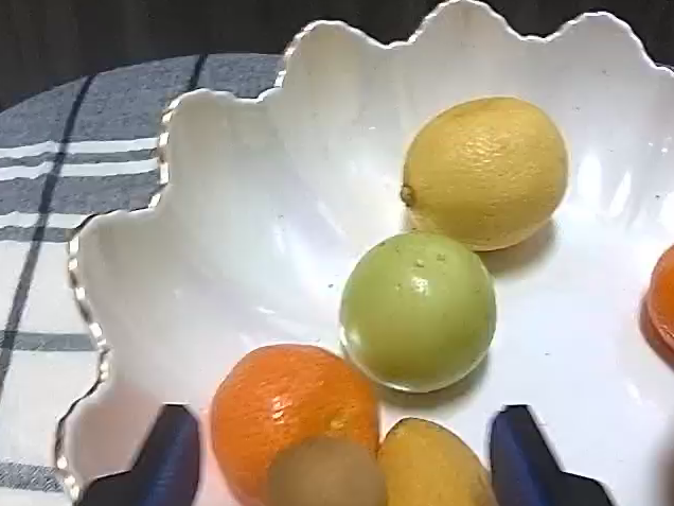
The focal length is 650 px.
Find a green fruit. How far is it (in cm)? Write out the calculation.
Position in the image: (419, 295)
Edges: (418, 232), (418, 391)
Size in pixels = 391 - 232 = 159 px
Physical size: about 4.6 cm
Distance = focal length * physical size / size in pixels = 650 * 4.6 / 159 = 18.8 cm
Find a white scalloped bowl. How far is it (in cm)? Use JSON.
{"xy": [278, 190], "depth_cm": 22.5}
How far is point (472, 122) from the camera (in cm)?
21.2
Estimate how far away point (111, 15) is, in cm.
69.2
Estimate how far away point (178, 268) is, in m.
0.189
